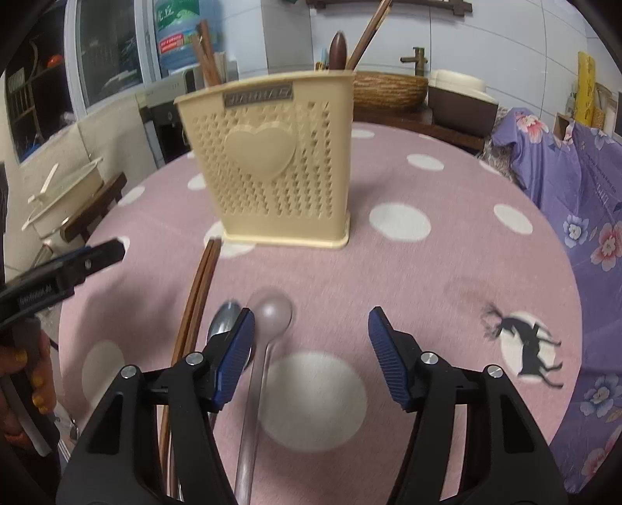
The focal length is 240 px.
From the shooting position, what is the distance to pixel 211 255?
0.734ft

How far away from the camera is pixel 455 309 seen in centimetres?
16.7

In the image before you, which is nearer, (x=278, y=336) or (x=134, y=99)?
(x=278, y=336)

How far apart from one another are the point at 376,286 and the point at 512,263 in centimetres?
16.6

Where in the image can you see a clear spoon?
[268,322]

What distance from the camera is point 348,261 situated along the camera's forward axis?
21.5 centimetres

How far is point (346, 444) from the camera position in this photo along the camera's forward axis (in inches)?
4.18

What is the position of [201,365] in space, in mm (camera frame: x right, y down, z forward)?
(-39, 40, 70)

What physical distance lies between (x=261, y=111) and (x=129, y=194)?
0.422m

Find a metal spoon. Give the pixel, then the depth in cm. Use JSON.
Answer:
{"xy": [225, 319], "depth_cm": 15.4}

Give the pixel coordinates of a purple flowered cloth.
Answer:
(583, 217)

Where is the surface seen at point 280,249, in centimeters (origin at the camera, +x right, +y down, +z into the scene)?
(-3.1, -0.2, 23.2)

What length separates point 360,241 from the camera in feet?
0.766

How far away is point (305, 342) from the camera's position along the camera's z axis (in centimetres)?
16.1

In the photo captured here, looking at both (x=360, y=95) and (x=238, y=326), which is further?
(x=360, y=95)

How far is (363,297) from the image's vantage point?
0.607 feet

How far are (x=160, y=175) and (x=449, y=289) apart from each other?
0.553 meters

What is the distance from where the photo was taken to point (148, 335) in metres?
0.164

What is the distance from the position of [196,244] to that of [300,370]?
0.595ft

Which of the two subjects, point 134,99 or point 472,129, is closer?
point 472,129
